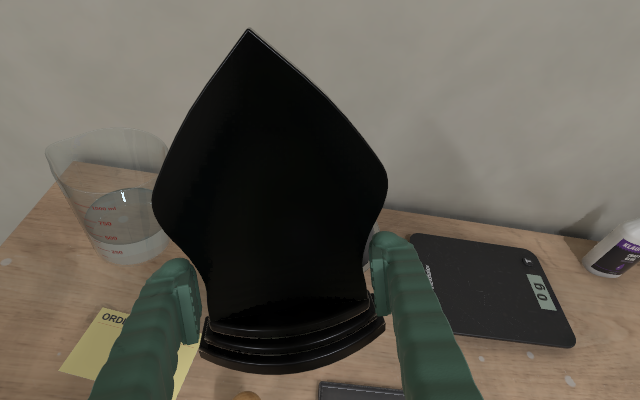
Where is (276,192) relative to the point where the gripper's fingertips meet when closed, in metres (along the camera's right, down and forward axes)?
(-0.002, -0.052, -0.036)

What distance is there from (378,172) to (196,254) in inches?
4.33

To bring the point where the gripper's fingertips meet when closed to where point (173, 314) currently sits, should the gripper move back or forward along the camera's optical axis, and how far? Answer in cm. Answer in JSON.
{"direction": "back", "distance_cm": 5.4}

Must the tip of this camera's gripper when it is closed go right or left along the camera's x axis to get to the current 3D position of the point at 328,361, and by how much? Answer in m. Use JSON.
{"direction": "right", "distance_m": 0.026}

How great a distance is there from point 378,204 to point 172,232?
0.113m

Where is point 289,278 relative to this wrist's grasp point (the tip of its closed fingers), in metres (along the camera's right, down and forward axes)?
(0.003, -0.001, -0.008)

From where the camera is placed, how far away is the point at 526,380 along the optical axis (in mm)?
466

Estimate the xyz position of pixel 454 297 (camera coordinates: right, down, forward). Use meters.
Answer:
(0.190, 0.138, 0.517)

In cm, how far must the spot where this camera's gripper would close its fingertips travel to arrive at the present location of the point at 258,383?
24.5

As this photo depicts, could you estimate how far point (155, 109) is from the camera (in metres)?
0.543

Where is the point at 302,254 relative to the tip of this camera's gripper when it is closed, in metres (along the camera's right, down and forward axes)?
(0.011, -0.016, -0.015)

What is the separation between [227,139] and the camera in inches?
6.91

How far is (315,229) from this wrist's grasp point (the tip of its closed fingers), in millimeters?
43

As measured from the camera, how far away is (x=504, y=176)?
1.984ft

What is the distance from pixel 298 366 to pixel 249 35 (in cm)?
18.2

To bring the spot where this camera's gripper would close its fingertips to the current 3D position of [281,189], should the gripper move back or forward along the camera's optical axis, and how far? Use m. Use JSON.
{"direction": "back", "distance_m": 0.036}

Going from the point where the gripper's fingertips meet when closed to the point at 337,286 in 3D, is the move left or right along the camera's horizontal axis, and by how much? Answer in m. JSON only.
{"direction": "right", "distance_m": 0.032}

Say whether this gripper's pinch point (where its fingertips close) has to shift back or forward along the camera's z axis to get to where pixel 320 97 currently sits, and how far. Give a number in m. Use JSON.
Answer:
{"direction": "back", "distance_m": 0.056}

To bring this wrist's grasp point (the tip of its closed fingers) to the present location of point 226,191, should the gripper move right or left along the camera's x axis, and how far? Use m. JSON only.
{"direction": "left", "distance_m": 0.027}

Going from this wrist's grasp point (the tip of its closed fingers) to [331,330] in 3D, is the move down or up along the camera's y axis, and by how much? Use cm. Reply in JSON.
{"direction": "down", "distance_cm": 3.3}
